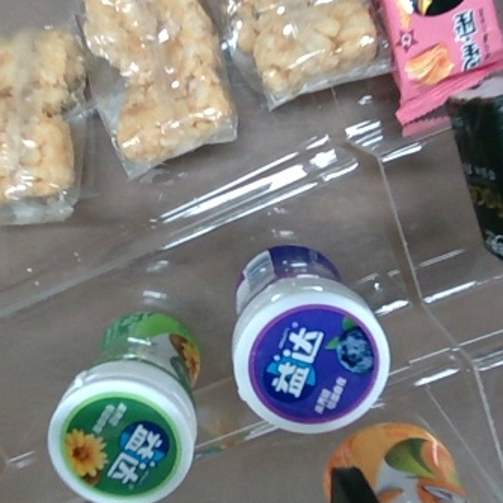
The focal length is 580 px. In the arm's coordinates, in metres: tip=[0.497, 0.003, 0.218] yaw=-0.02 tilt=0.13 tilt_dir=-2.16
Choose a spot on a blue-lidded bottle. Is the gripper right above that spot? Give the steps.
Blue-lidded bottle: pixel (307, 345)
Going straight down, the gripper lands at: (213, 275)
Gap right in the picture ≈ 0.043 m
Gap up in the picture ≈ 0.017 m (as if seen from straight overhead; perspective puts the point's pixel below the landing spot)
Picture right, in the arm's axes = (cos(yaw), sin(yaw)) = (cos(-0.02), sin(-0.02)) = (1.000, -0.020)
Picture up, in the arm's axes = (-sin(yaw), cos(yaw)) = (0.020, 1.000)
Move = gap right × picture right + gap up × picture up = 0.043 × (1.000, -0.020) + 0.017 × (0.020, 1.000) = (0.043, 0.016) m
Target = tip + move = (0.497, 0.003) + (0.043, 0.016) = (0.540, 0.019) m
Length of the move = √(0.043² + 0.016²) = 0.046 m
Lined up (within 0.02 m)? 0.046 ≥ 0.02, so no
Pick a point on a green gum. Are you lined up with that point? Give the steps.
Green gum: pixel (128, 426)
Going straight down, the gripper lands at: (213, 275)
Gap right in the picture ≈ -0.022 m
Gap up in the picture ≈ -0.015 m
Picture right, in the arm's axes = (cos(yaw), sin(yaw)) = (cos(-0.02), sin(-0.02)) = (1.000, -0.020)
Picture up, in the arm's axes = (-sin(yaw), cos(yaw)) = (0.020, 1.000)
Move = gap right × picture right + gap up × picture up = -0.022 × (1.000, -0.020) + (-0.015) × (0.020, 1.000) = (-0.022, -0.015) m
Target = tip + move = (0.497, 0.003) + (-0.022, -0.015) = (0.475, -0.012) m
Length of the move = √((-0.022)² + (-0.015)²) = 0.027 m
Lined up (within 0.02 m)? 0.027 ≥ 0.02, so no
